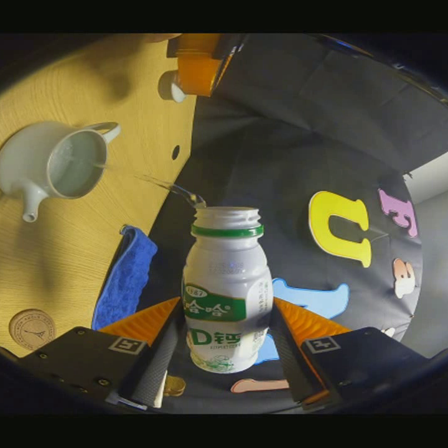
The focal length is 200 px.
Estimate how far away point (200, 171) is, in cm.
58.9
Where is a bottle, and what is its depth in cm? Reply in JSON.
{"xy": [226, 280], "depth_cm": 11.0}
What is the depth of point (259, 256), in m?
0.119
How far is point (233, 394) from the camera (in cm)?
39.7
